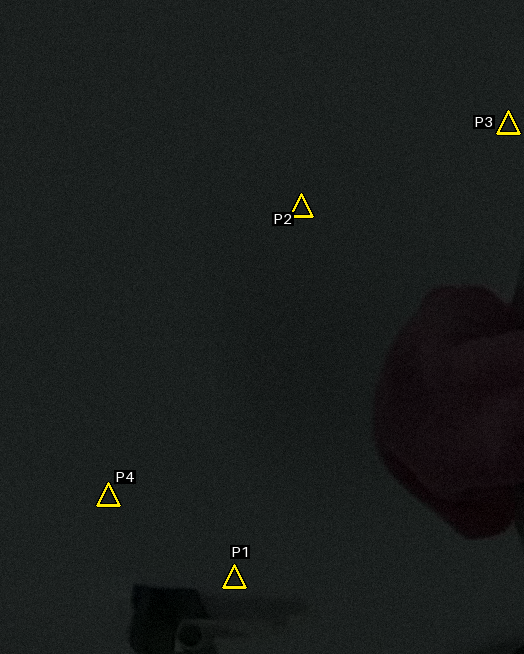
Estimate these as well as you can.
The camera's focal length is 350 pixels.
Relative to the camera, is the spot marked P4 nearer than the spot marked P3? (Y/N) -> N.
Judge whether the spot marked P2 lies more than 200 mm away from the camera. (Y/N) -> Y.
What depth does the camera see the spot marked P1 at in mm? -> 467 mm.
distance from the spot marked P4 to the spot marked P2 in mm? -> 405 mm.
